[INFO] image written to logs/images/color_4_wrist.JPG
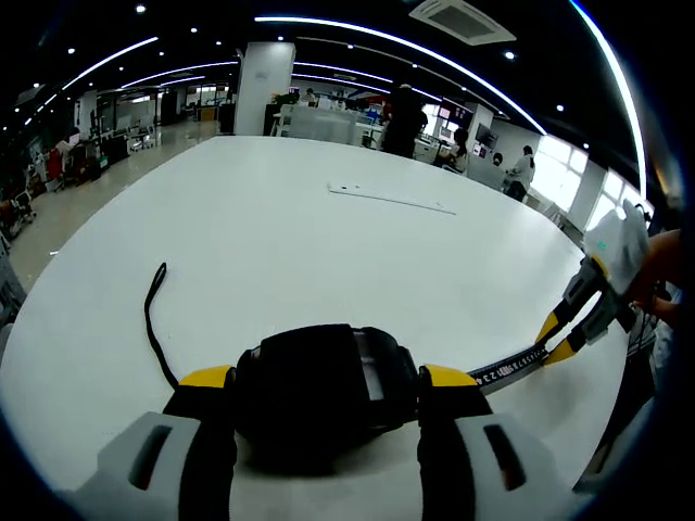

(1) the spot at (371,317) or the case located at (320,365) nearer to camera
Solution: the case located at (320,365)
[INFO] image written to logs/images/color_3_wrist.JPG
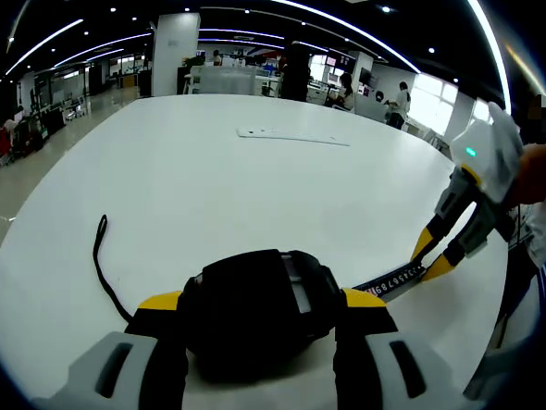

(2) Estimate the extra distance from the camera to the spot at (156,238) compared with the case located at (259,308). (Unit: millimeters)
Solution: 102mm
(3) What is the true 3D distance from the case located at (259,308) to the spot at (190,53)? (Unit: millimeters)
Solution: 5715mm
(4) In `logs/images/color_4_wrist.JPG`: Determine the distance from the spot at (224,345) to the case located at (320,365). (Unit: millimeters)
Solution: 113mm
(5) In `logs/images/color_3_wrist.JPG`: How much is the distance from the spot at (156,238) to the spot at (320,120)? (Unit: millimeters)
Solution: 667mm
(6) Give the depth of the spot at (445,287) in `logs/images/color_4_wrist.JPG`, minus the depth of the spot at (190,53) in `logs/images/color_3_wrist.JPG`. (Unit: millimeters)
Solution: -3329mm
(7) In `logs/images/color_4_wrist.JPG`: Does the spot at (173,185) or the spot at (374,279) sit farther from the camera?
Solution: the spot at (173,185)
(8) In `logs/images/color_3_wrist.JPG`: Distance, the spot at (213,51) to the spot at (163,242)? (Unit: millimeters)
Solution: 7016mm
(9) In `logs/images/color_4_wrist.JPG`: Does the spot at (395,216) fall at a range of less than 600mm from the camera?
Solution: yes
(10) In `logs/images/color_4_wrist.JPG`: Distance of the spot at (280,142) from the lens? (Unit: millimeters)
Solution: 730mm
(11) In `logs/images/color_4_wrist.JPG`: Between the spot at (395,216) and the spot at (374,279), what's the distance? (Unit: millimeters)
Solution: 182mm
